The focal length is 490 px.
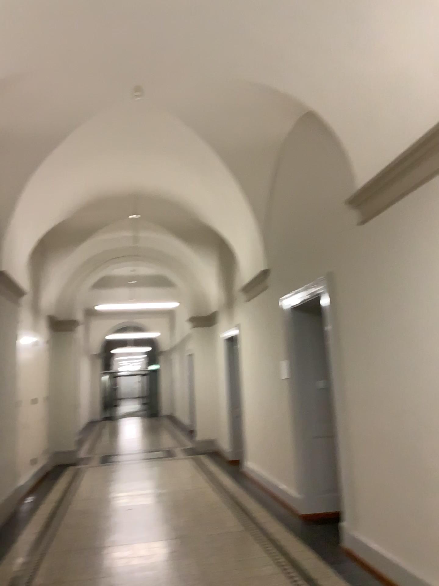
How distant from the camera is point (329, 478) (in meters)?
4.44

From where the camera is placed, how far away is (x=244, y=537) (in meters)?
4.61

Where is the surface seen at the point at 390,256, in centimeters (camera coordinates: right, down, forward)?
(126, -22, 356)

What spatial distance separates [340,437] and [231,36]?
3559 millimetres

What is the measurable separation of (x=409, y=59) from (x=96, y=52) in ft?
9.21

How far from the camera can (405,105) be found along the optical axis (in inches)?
132

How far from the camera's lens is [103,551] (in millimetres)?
4445

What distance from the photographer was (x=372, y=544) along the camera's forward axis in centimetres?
363

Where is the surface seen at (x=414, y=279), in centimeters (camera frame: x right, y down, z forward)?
(133, -5, 333)

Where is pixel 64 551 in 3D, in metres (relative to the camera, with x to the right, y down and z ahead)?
(-1.41, 2.42, 4.45)

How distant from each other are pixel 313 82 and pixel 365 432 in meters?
2.86

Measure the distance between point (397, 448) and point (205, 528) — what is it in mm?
2386

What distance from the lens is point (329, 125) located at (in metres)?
4.11

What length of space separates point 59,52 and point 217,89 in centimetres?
153

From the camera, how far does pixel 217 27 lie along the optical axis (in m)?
4.10

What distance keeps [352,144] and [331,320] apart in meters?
1.52

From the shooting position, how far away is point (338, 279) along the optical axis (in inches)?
169

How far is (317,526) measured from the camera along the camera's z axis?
4621mm
